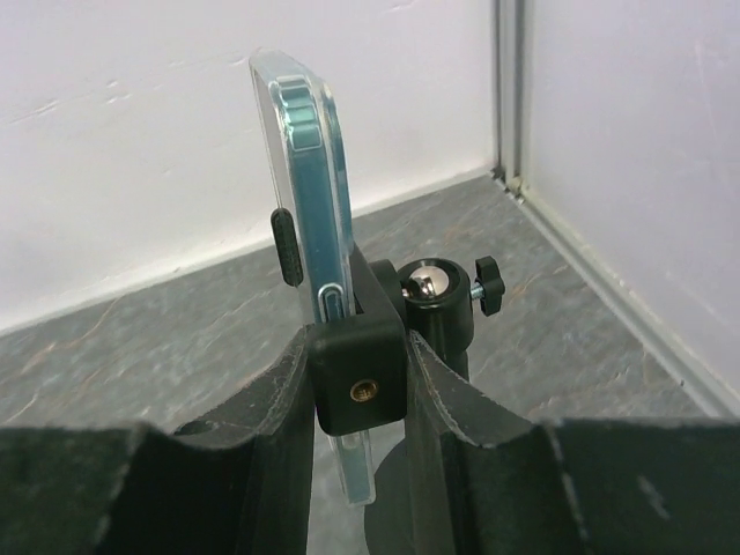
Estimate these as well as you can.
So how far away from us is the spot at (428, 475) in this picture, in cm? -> 7.5
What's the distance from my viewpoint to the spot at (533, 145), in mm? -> 486
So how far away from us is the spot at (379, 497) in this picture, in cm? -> 25.9
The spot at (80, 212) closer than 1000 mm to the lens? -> Yep
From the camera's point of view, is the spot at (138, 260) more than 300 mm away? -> Yep
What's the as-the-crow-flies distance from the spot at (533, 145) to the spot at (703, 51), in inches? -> 9.1
